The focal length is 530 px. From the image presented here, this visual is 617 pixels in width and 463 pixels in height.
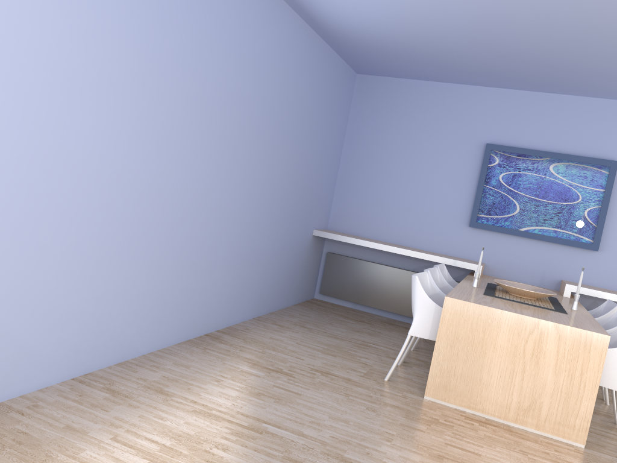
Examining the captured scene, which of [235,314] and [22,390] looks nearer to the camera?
[22,390]

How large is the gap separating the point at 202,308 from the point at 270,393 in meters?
1.07

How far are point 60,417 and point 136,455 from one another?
0.47 meters

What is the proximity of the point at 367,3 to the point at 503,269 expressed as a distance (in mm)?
3149

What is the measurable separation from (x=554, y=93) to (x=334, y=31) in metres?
2.42

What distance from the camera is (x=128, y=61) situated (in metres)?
2.83

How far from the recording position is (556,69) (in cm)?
468

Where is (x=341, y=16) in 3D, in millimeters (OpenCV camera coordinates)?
(269, -1761, 4382)

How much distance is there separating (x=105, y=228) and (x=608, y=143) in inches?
190

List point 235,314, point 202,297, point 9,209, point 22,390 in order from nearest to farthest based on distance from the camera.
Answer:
1. point 9,209
2. point 22,390
3. point 202,297
4. point 235,314

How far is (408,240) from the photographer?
19.8ft

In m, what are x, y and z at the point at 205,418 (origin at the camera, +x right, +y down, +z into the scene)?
(-0.53, 0.96, 2.74)

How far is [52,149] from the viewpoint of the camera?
2491 millimetres

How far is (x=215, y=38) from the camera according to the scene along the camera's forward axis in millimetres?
3505

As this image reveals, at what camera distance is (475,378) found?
3.53 m

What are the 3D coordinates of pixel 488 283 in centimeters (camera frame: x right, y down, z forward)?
(165, 48, 489)

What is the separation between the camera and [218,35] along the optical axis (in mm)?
3533

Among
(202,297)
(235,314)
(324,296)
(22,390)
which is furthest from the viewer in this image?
(324,296)

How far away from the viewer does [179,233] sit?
3571 mm

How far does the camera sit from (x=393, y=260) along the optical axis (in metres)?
6.09

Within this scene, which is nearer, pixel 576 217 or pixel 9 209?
pixel 9 209

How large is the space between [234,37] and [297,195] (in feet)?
6.32

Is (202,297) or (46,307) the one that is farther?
(202,297)
